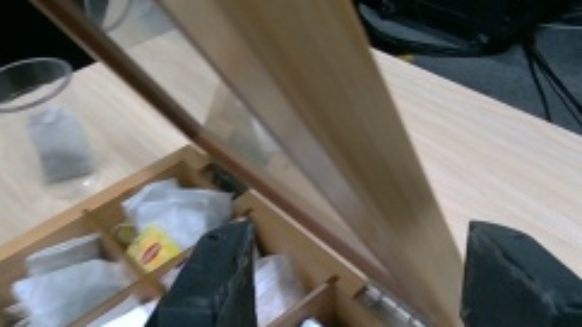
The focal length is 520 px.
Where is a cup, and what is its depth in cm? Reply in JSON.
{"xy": [20, 90], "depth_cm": 39.2}
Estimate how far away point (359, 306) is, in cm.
25.4
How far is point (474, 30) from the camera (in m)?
1.732
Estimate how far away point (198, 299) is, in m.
0.071
